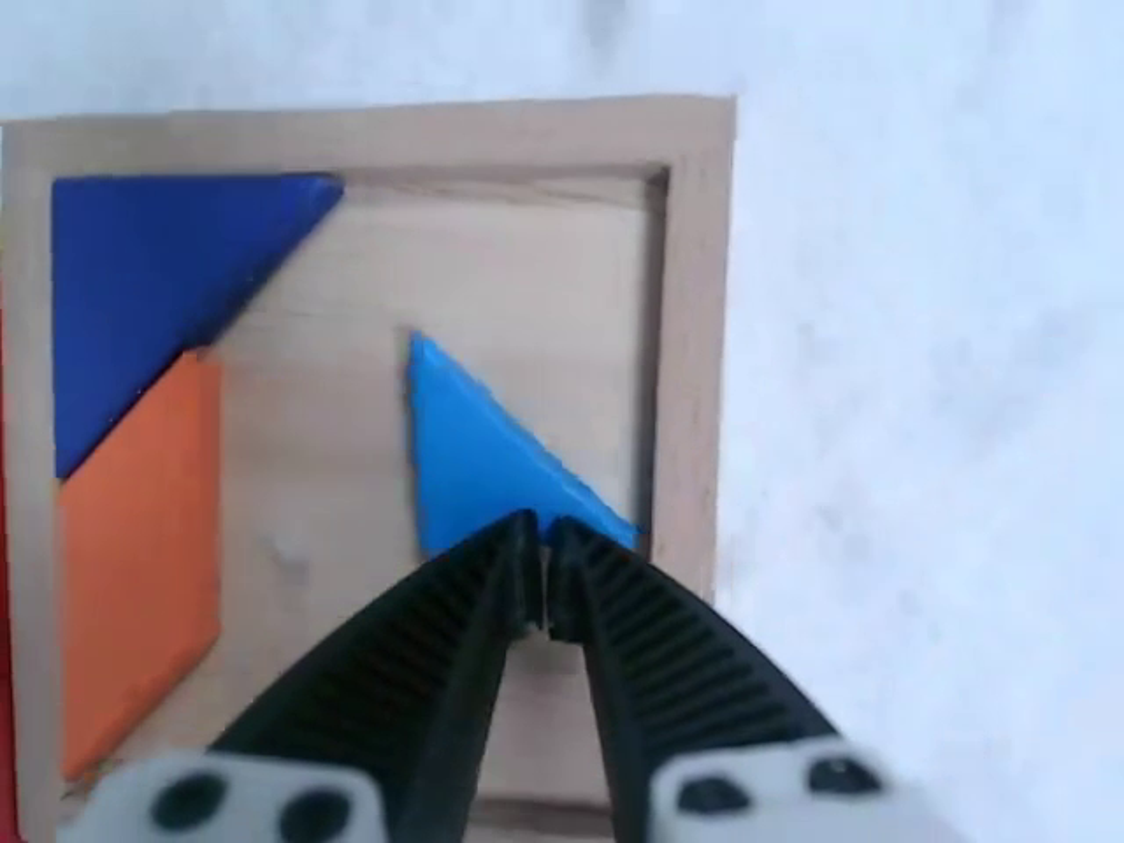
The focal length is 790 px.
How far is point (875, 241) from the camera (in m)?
0.13
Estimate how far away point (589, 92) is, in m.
0.13
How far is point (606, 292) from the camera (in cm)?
13.1
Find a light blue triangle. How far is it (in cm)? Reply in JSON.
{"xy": [476, 448], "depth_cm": 13.2}
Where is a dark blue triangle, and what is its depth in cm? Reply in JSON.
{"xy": [160, 271], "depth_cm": 13.4}
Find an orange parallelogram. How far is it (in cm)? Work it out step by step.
Pixel: (132, 562)
Endpoints: (62, 566), (220, 566)
Apparent span = 220 - 62 = 158 px
Physical span ~ 2.7 cm
Depth = focal length * physical span / apparent span = 790 * 2.7 / 158 = 13.5 cm
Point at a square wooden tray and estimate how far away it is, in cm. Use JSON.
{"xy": [694, 352], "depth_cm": 12.7}
